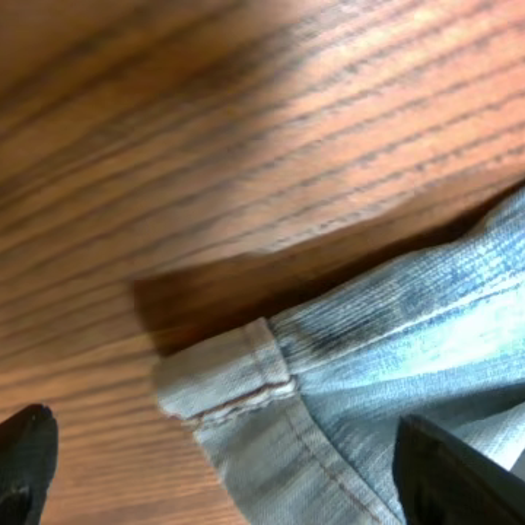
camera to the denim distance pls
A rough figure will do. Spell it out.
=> One hundred thirty-four millimetres
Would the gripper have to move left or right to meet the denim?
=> Right
